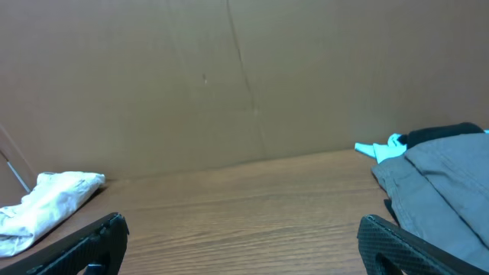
fingertip-to-pale grey cloth at 433,179 distance ... 44.0 centimetres
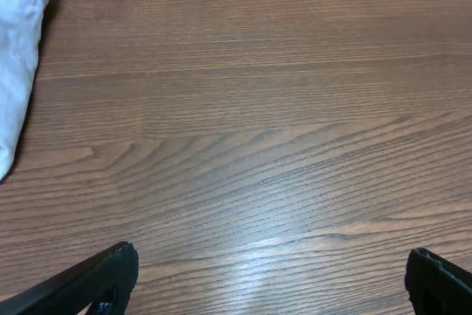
fingertip-to-cloth at 17,43 distance ... 33.1 centimetres
